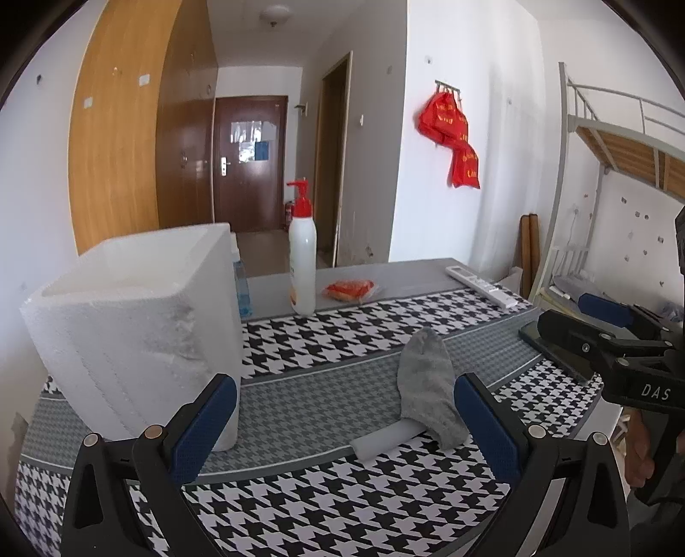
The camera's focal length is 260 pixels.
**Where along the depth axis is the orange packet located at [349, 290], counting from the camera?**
About 44.4 centimeters

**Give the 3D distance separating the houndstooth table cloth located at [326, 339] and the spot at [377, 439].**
About 17.1 centimeters

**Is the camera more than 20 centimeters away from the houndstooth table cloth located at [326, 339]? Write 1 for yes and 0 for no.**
1

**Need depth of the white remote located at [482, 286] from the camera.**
About 50.5 centimeters

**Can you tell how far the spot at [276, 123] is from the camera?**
About 300.6 centimeters

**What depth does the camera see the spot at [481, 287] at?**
About 50.1 centimeters

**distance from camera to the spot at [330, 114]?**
About 225.0 centimeters

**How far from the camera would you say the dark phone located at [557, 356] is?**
About 31.1 centimeters

